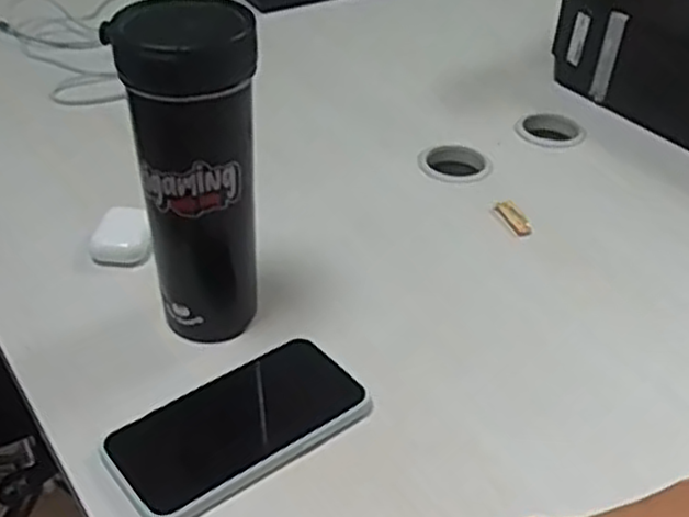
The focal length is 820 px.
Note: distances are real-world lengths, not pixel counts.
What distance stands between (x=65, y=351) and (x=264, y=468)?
0.185 metres

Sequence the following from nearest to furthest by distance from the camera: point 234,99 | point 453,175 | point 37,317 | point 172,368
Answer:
point 234,99
point 172,368
point 37,317
point 453,175

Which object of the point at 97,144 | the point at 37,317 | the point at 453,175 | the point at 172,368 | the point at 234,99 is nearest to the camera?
the point at 234,99

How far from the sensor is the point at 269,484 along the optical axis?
1.581 feet

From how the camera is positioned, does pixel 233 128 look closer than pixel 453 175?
Yes

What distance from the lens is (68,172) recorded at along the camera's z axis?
0.922 m

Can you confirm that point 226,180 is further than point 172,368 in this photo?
No

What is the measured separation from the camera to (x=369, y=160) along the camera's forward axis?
2.513ft

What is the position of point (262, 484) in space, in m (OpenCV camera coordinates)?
(-0.050, 0.136, 0.481)

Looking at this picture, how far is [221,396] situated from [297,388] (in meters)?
0.060

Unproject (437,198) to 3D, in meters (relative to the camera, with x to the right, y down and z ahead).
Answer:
(0.081, -0.052, 0.733)

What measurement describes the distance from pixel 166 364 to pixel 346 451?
0.146 meters

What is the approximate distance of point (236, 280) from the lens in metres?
0.568

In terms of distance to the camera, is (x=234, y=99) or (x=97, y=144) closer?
(x=234, y=99)

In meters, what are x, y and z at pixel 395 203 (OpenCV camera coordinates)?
(0.043, -0.046, 0.719)

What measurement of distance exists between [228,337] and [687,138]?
51.6 cm

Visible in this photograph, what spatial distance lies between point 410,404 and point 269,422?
12.4 centimetres

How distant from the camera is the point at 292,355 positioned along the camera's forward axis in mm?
603

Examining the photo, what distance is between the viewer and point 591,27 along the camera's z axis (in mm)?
870

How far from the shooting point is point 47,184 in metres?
0.944

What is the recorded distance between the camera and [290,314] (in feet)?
1.952

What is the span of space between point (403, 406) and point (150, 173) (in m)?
0.221

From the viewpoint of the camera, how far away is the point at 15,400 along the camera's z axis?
0.839 metres
